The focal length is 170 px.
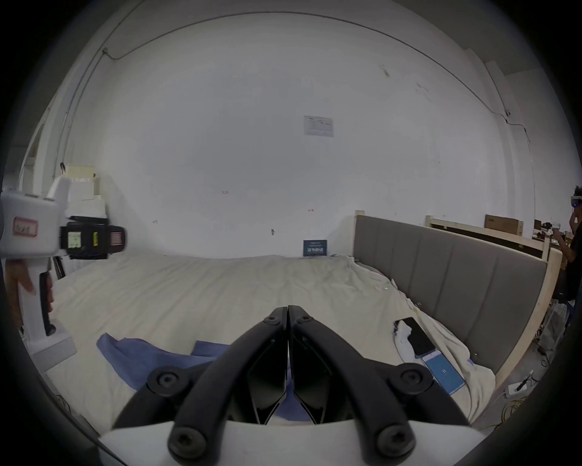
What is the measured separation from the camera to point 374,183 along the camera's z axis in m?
1.20

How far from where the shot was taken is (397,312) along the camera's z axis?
0.49 m

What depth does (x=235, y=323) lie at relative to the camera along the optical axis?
0.48m

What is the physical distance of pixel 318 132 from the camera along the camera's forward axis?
1109 mm

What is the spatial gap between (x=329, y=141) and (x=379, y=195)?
1.865ft

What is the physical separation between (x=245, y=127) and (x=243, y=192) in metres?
0.48

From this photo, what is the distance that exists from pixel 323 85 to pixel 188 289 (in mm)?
1638

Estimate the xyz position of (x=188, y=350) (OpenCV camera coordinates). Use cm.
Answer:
(-27.8, 31.6, 34.1)

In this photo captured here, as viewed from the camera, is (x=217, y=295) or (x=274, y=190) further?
(x=274, y=190)

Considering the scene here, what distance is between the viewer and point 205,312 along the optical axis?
0.52m

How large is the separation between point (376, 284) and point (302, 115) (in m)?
1.20

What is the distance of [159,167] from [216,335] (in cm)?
131.7

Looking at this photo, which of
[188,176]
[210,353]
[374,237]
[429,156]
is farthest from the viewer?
[429,156]

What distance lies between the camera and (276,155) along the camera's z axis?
1.12 metres

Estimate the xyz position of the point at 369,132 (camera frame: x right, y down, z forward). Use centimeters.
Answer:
(62.4, -80.3, 113.0)

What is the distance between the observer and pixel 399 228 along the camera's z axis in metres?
0.66

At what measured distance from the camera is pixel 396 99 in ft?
3.53

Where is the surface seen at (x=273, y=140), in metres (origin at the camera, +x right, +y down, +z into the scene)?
(-0.127, -0.656, 1.096)

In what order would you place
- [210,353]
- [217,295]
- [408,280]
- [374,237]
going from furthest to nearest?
[374,237]
[217,295]
[408,280]
[210,353]

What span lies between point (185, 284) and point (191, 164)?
0.87 metres

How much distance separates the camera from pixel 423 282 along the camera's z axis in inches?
18.74

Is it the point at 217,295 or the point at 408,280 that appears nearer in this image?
the point at 408,280
